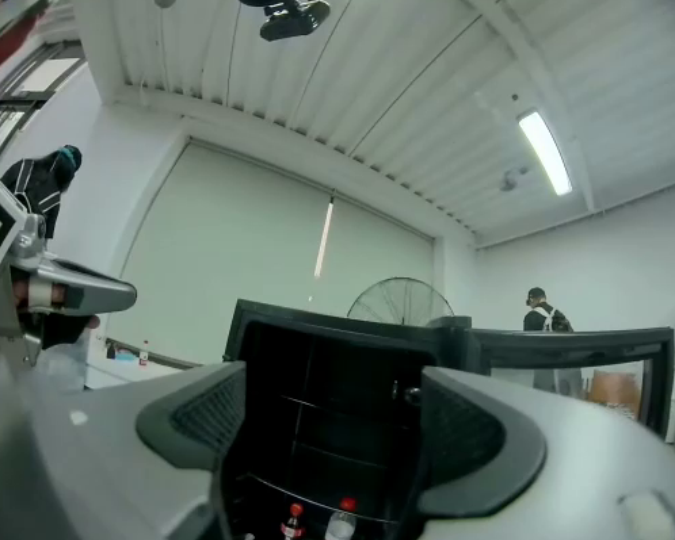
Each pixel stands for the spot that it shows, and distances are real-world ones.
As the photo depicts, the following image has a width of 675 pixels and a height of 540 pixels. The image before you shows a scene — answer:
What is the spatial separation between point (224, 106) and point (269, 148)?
0.687m

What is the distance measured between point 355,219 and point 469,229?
212.8 centimetres

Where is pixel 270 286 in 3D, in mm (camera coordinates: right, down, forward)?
(-636, 155, 1875)

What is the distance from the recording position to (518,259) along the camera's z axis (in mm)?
2558

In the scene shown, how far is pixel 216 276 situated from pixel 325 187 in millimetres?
1542

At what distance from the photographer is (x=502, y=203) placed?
231.6cm

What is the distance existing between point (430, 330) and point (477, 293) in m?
3.552

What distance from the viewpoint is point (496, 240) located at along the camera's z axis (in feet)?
9.353

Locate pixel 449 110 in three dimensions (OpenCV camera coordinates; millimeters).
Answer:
(990, -1397, 1392)

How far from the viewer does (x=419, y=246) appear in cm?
285.0

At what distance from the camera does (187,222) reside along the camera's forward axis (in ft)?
5.326

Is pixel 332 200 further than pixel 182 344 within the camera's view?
Yes

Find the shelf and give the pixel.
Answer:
[320, 497]

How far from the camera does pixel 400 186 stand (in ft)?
8.170

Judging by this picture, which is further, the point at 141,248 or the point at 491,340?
the point at 141,248

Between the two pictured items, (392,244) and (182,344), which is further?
(392,244)

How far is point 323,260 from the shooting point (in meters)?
2.149

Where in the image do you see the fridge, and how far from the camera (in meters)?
(300, 324), 0.317 meters

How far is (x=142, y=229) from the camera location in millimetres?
1431
